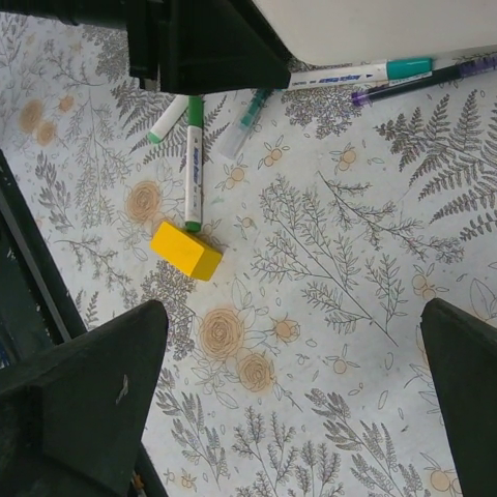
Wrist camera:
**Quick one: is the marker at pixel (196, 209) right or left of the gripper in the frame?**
Left

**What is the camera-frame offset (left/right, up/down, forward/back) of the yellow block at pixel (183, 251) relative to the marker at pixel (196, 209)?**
4 millimetres to the left; 34 millimetres down; 26 millimetres back

